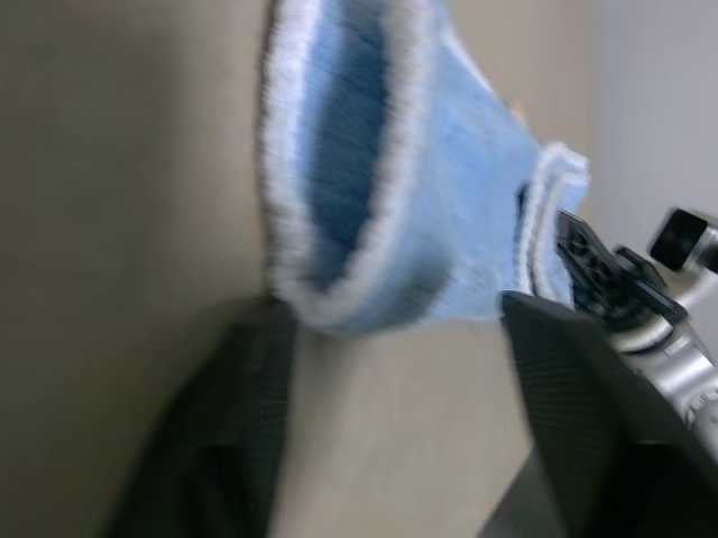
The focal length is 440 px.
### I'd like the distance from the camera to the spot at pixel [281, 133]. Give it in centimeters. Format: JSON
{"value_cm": 9.0}

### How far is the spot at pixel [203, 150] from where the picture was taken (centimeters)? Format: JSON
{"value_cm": 8.3}

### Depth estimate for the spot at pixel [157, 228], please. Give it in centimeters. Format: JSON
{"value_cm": 7.7}

